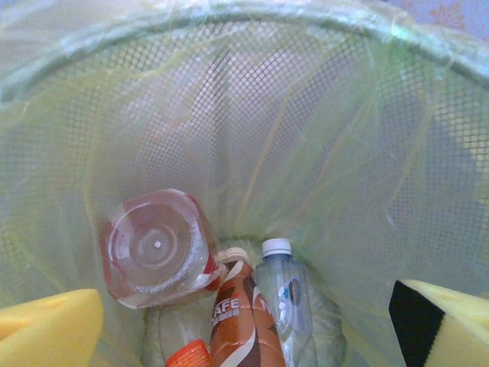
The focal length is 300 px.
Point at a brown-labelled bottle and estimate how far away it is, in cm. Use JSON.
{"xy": [244, 325], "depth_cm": 23.4}
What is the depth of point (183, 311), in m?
0.305
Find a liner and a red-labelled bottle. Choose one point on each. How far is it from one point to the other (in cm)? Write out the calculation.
Liner: at (344, 153), depth ≈ 19.8 cm
Red-labelled bottle: at (153, 248), depth ≈ 17.9 cm
Offset in the image plane ≈ 13.4 cm
Depth offset = 19.8 − 17.9 = 1.9 cm
Distance = √(offset in the image plane² + depth offset²) = √(13.4² + 1.9²) = 13.5 cm
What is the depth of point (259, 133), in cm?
21.1
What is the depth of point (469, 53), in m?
0.132
